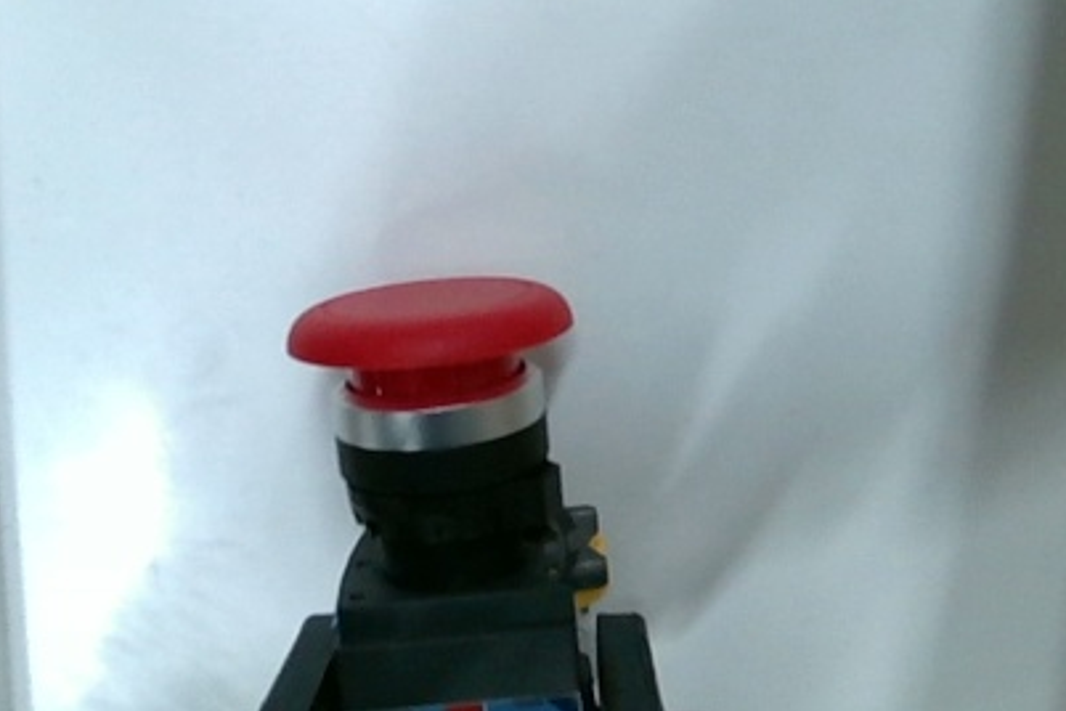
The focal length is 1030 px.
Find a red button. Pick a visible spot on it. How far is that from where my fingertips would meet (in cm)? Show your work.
Where the fingertips would meet: at (474, 669), depth ≈ 16.4 cm
Red button: at (430, 335), depth ≈ 14.9 cm
Ahead = object depth − fingertip depth = 14.9 − 16.4 = -1.5 cm
Right of the fingertips ≈ -0.5 cm
Down from the fingertips ≈ -5.4 cm
Distance = √(ahead² + right² + down²) = √((-1.5)² + (-0.5)² + (-5.4)²) = 5.6 cm
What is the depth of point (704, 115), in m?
0.208
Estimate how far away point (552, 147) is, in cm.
20.9
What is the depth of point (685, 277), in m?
0.216
